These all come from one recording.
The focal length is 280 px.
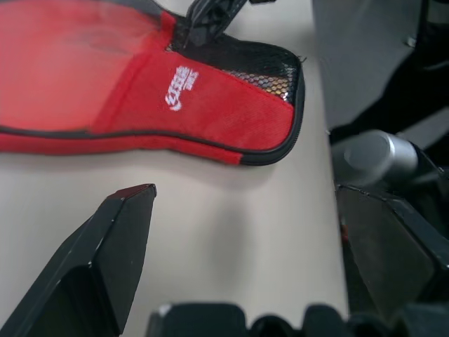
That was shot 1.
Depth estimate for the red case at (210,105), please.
178 mm
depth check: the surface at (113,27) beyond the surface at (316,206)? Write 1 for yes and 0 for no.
1
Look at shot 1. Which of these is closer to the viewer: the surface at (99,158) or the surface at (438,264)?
The surface at (438,264)
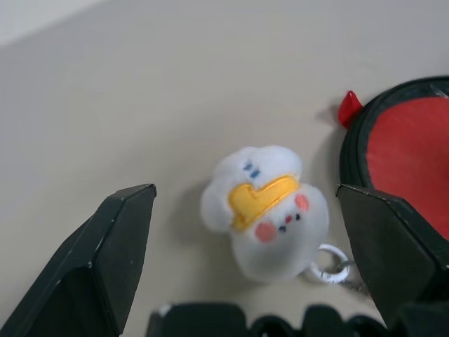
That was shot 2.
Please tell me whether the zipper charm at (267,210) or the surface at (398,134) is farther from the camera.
The surface at (398,134)
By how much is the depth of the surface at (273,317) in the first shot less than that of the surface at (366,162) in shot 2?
98 mm
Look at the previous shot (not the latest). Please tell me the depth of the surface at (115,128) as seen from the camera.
163 mm
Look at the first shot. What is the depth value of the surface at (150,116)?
168 mm
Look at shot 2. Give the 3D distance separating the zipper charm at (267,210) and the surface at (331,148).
92 mm
